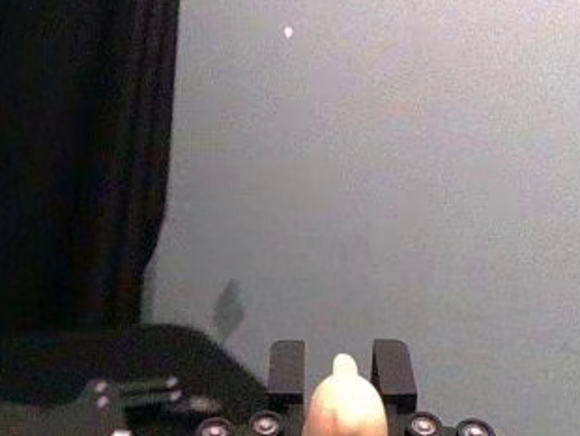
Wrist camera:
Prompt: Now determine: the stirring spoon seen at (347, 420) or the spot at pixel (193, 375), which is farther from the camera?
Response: The spot at pixel (193, 375) is more distant.

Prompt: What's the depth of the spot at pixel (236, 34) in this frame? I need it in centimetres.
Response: 85.3cm, roughly.

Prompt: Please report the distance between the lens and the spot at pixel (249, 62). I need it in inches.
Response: 32.6in, roughly.

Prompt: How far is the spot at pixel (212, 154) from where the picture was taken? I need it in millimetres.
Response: Looks like 903mm.

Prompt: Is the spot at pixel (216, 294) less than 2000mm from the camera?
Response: yes

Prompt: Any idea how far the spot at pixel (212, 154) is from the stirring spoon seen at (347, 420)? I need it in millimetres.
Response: Around 787mm.

